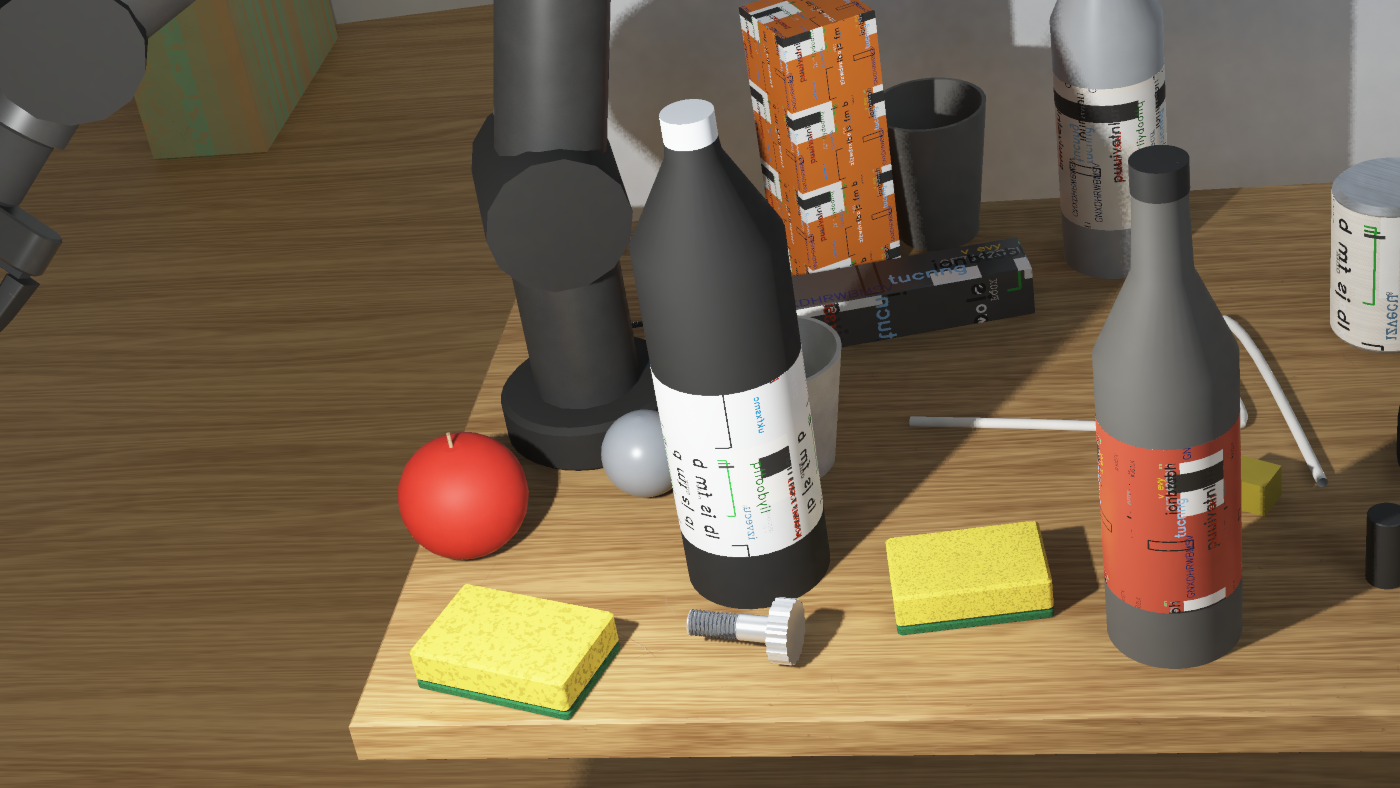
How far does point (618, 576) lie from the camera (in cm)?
139.5

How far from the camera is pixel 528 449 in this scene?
1502 millimetres

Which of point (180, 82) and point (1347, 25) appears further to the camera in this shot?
point (180, 82)

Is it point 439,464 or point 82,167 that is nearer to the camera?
point 439,464

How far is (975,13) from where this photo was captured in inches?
71.02

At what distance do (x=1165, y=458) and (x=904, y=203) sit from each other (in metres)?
0.516

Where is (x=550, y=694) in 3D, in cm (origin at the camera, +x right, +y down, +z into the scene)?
(-8.5, 17.1, 128.1)

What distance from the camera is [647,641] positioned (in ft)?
4.391

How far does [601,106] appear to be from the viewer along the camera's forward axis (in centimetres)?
139.6

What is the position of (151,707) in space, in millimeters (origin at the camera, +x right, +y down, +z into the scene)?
(-564, 322, 2314)

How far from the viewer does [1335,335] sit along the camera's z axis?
150.2 centimetres

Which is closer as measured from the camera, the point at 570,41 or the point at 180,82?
the point at 570,41

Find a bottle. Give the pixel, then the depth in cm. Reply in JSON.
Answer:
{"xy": [728, 372], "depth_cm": 125.6}

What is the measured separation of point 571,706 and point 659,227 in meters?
0.282

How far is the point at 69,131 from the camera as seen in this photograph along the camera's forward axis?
139.4 centimetres

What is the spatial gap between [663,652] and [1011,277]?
0.405 meters

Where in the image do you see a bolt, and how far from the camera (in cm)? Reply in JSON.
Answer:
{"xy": [757, 628], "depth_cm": 129.6}

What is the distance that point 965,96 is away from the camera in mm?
1657

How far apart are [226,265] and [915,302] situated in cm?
173.0
